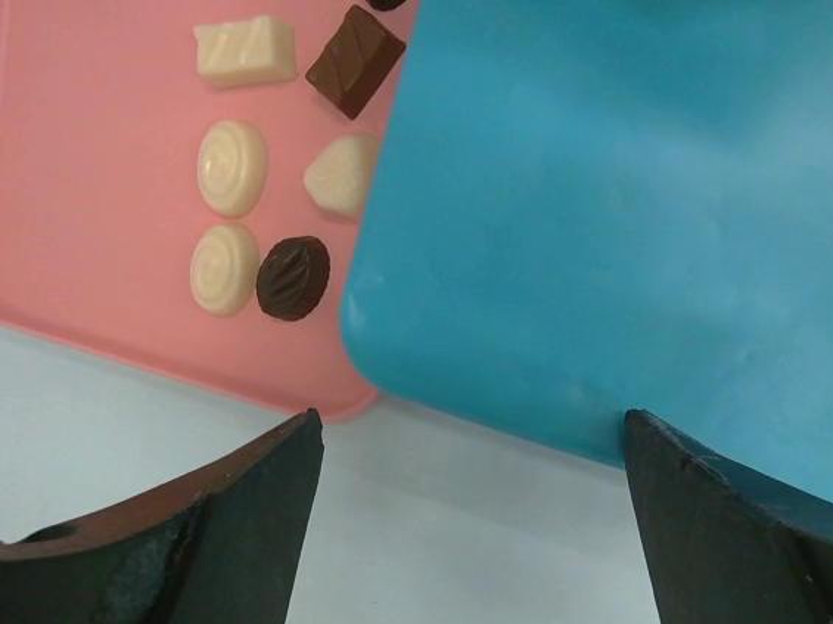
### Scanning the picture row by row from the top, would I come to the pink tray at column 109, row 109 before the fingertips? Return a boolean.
true

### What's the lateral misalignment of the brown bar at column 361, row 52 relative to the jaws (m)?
left 0.040 m

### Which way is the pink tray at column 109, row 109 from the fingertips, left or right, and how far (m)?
left 0.158 m

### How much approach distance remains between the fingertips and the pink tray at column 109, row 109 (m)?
0.162 m

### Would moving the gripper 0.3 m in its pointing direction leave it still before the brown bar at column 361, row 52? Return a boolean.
false

